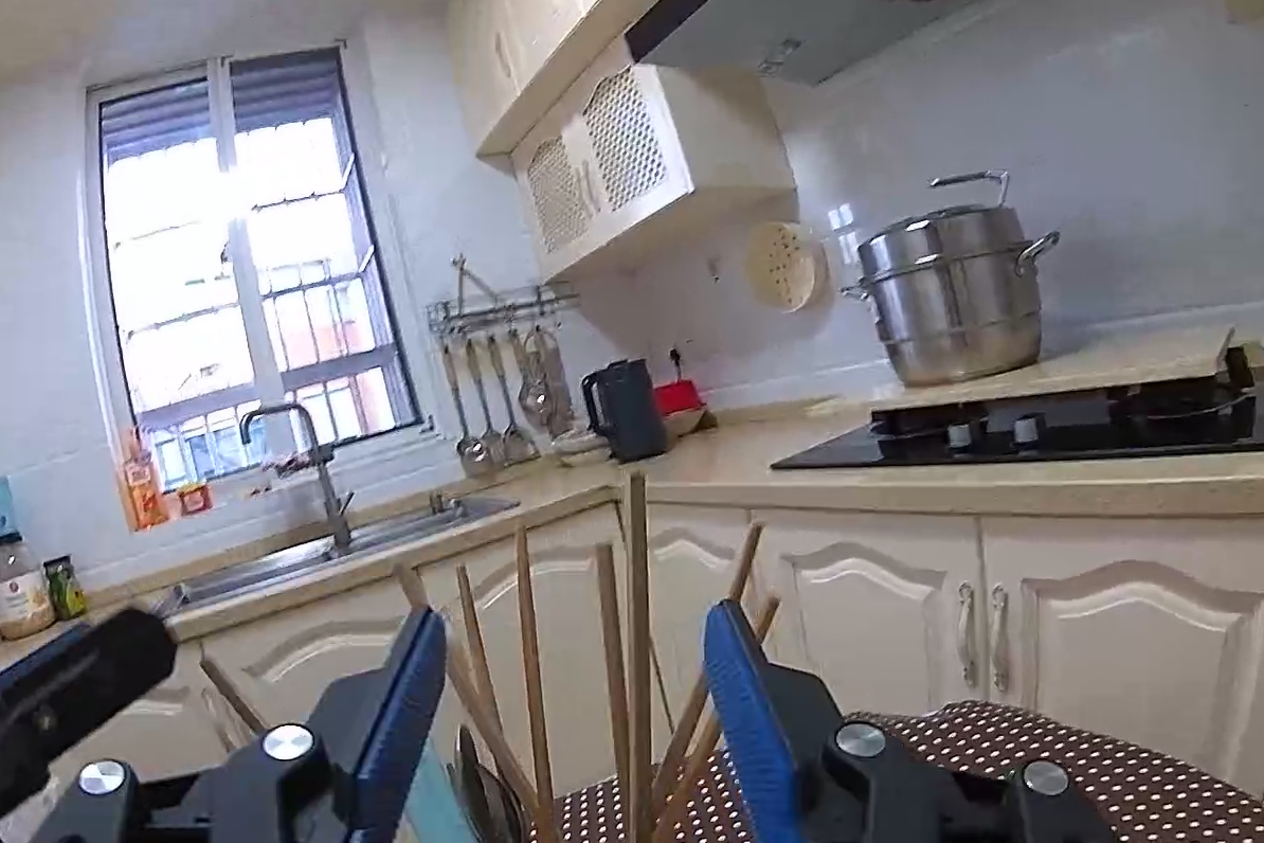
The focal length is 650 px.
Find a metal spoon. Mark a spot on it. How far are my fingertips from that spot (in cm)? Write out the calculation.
Where the fingertips would meet: pixel (582, 632), depth ≈ 12.9 cm
Metal spoon: pixel (474, 459), depth ≈ 178.5 cm
Forward = object depth - fingertip depth = 178.5 - 12.9 = 165.6 cm
Right of the fingertips ≈ -28.2 cm
Down from the fingertips ≈ -1.8 cm
Distance = sqrt(forward^2 + right^2 + down^2) = sqrt(165.6^2 + (-28.2)^2 + (-1.8)^2) = 168.0 cm
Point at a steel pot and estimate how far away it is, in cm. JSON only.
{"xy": [951, 276], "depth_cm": 78.2}
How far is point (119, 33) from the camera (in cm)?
123.2
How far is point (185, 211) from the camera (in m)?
1.571
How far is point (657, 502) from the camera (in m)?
1.210
